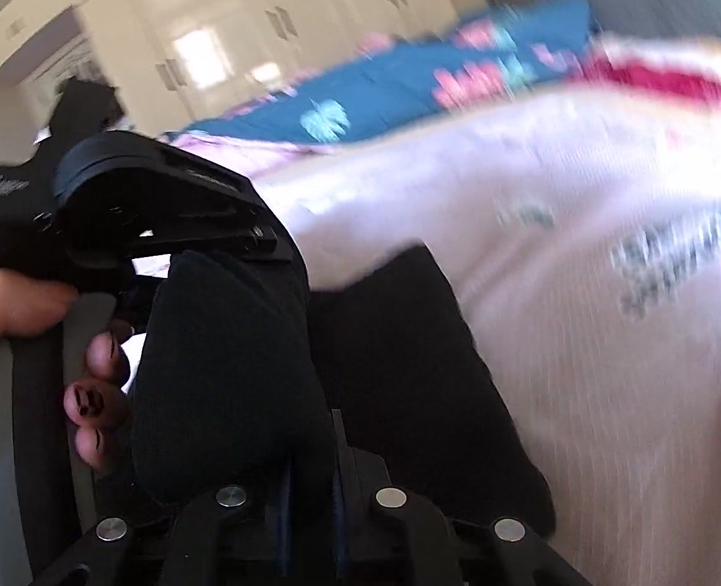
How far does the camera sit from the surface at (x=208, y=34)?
approx. 196.1 centimetres
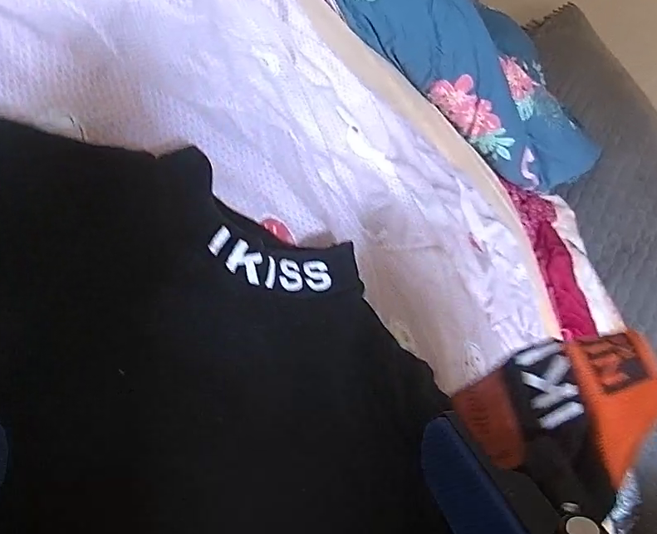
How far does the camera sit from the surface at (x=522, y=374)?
approx. 22.9 centimetres
